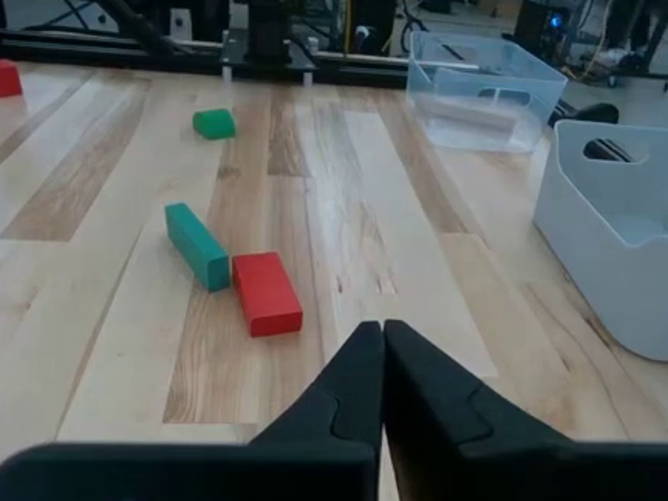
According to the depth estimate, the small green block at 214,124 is 50.2 centimeters from the camera.
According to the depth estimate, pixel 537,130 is 54.6 centimeters from the camera.
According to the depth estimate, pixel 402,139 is 55.3 centimeters from the camera.
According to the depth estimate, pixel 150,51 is 65.4 centimeters from the camera.
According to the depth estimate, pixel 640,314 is 28.9 centimeters from the camera.
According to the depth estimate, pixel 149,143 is 47.9 centimeters from the camera.
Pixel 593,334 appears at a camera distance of 31.6 centimeters.
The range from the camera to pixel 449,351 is 29.1 centimeters.
